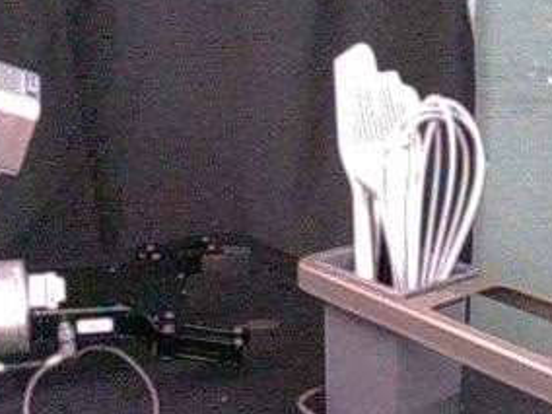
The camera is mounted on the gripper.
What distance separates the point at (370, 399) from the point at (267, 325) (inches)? roughly 4.6 inches
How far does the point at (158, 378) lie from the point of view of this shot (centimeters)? roughly 60.3 centimeters
